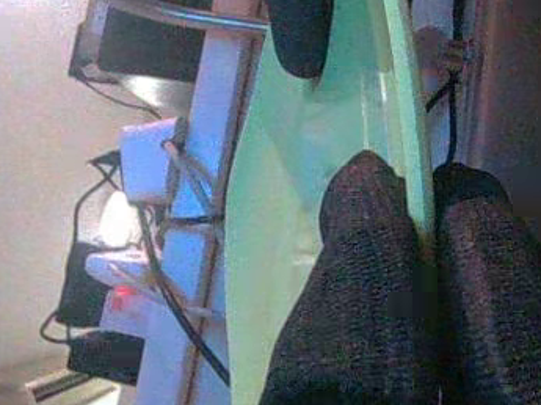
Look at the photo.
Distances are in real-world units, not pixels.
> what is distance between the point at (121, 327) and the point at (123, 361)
approx. 1.3 inches
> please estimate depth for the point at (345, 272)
approx. 2.8 inches
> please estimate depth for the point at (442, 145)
approx. 21.2 inches
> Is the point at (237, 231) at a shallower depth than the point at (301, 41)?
no
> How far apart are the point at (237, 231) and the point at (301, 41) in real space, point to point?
approx. 4.3 inches
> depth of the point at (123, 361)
approx. 25.0 inches
